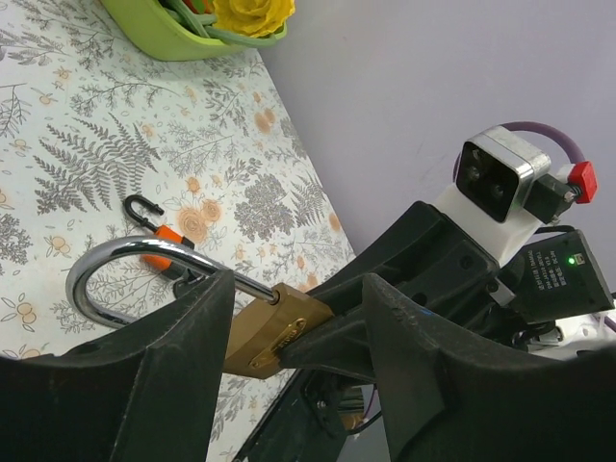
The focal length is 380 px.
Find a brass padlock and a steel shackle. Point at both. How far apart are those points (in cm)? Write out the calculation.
Brass padlock: pixel (266, 326), depth ≈ 17.5 cm
Steel shackle: pixel (120, 247), depth ≈ 12.3 cm
Gap in the image plane ≈ 5.7 cm
Depth gap = 17.5 − 12.3 = 5.2 cm
Straight-line distance = √(gap in the image plane² + depth gap²) = √(5.7² + 5.2²) = 7.7 cm
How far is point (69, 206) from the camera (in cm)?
33.5
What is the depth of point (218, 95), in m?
0.58
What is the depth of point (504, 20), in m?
0.58
